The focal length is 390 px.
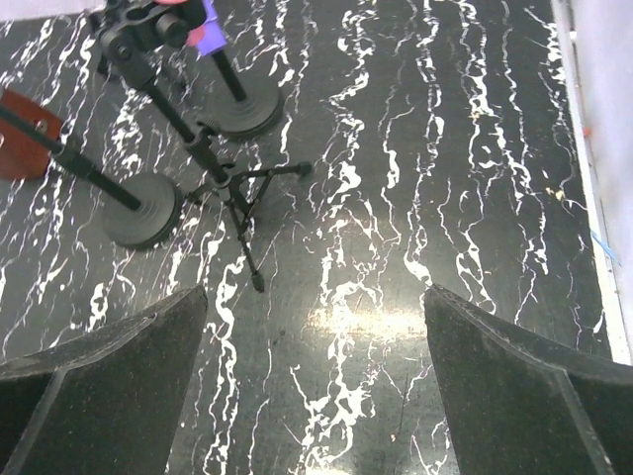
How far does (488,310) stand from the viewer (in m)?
0.39

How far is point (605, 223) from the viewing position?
1.316 ft

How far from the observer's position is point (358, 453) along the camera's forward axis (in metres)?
0.37

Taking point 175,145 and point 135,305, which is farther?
point 175,145

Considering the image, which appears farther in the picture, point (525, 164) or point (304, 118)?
point (304, 118)

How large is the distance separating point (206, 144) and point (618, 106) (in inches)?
16.88

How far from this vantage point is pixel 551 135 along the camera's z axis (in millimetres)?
447

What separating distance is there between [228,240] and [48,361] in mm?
409

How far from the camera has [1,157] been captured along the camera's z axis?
1.761 feet

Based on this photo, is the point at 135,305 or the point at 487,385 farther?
the point at 135,305

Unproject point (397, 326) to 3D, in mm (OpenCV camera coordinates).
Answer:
(84, 88, 406)

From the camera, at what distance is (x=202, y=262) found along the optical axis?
47.5cm

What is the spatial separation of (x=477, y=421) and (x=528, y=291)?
0.34 metres

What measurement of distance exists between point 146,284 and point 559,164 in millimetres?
506

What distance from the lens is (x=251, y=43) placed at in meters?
0.59

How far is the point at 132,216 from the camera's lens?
498 mm

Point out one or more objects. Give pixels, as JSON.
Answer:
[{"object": "violet microphone", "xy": [205, 31]}]

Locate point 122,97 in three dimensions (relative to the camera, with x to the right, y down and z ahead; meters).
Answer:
(-0.305, -0.225, 0.601)
